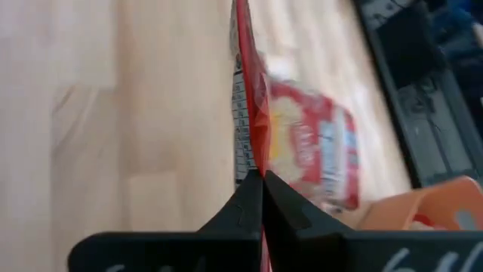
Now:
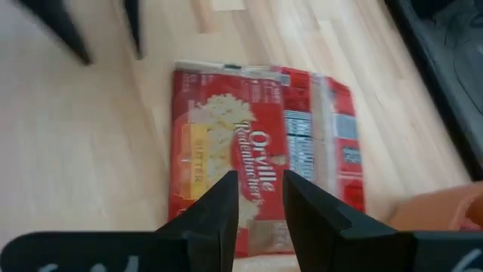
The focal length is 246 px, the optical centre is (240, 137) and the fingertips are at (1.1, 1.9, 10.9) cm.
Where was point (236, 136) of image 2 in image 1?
[294, 125]
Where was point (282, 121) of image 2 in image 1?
[318, 124]
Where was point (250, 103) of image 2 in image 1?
[302, 107]
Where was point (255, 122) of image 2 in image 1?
[304, 119]
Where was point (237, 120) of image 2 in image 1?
[294, 115]
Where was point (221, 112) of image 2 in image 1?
[286, 107]
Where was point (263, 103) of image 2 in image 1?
[309, 110]
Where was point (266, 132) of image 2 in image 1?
[309, 127]
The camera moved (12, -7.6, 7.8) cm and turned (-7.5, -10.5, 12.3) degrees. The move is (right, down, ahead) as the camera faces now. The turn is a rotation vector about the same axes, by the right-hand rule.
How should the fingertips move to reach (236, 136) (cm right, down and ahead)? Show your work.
In image 1: (294, 125)
Lens distortion: small
With the camera's turn undone = (294, 125) rotated by (7.5, 10.5, -12.3) degrees = (337, 73)
Shift in x = 337 − 236 = 101 px
Pixels from centre = 337 − 240 = 97 px
Depth = (focal length × move right − pixels from centre × move ahead) / shift = (246 × 12 − 97 × 7.8) / 101 = (2952 − 756.6) / 101 = 2195.4 / 101 = 21.7 cm
Right of the camera = (x − centre x) × depth / focal length = (236 − 240) × 21.7 / 246 = -0.4 cm
Down from the camera = (y − centre y) × depth / focal length = (136 − 137) × 21.7 / 246 = -0.1 cm
From the fingertips = (right, down, depth) − fingertips = (-0.4, -0.1, 21.7) − (1.1, 1.9, 10.9) = (-1.5, -2.0, 10.8) cm
Between the fingers? no
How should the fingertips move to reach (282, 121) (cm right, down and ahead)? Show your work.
In image 1: (318, 124)
Lens distortion: small
With the camera's turn undone = (318, 124) rotated by (7.5, 10.5, -12.3) degrees = (364, 66)
Shift in x = 364 − 282 = 82 px
Pixels from centre = 364 − 240 = 124 px
Depth = (focal length × move right − pixels from centre × move ahead) / shift = (246 × 12 − 124 × 7.8) / 82 = (2952 − 967.2) / 82 = 1984.8 / 82 = 24.2 cm
Right of the camera = (x − centre x) × depth / focal length = (282 − 240) × 24.2 / 246 = 4.1 cm
Down from the camera = (y − centre y) × depth / focal length = (121 − 137) × 24.2 / 246 = -1.6 cm
From the fingertips = (right, down, depth) − fingertips = (4.1, -1.6, 24.2) − (1.1, 1.9, 10.9) = (3.0, -3.5, 13.3) cm
Between the fingers? no
